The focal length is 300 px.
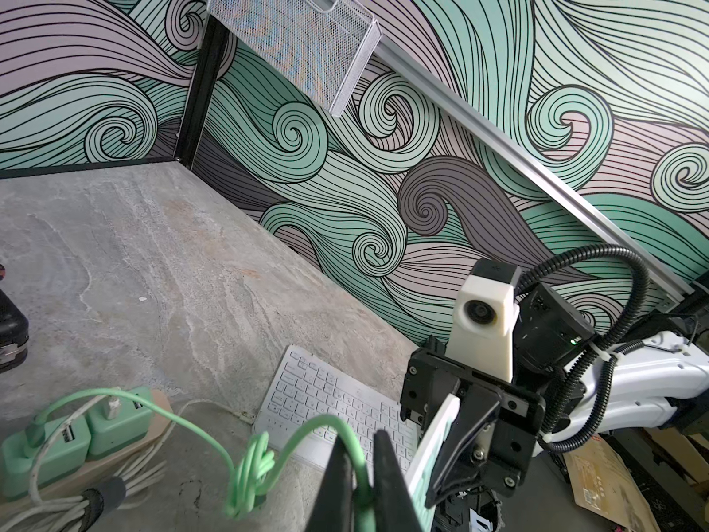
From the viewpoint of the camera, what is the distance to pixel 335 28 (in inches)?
20.05

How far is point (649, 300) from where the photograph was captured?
581 millimetres

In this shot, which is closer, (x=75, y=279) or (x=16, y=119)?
(x=75, y=279)

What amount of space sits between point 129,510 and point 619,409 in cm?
53.1

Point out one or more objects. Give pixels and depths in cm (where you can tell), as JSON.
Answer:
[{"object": "green charger", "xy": [67, 453], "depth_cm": 20.9}, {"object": "white keyboard", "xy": [325, 401], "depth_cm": 43.7}, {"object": "green cable", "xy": [200, 428]}]

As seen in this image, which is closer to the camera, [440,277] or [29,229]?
[29,229]

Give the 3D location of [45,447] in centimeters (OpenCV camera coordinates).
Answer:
(-18.8, 10.4, 18.5)

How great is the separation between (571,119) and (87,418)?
29.31 inches

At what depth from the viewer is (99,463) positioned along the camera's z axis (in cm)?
24.5

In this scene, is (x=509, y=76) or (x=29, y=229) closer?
(x=29, y=229)

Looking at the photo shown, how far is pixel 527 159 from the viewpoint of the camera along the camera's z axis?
54.1 centimetres

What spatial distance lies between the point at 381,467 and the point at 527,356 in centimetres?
24.2

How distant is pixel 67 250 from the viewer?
400mm

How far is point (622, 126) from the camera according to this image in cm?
50.6

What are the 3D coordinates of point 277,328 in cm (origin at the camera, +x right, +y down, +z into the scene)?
(-12.7, 9.8, 49.8)

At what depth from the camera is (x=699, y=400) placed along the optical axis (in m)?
0.344

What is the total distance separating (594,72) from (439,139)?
263mm

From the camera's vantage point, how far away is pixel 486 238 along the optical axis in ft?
2.100
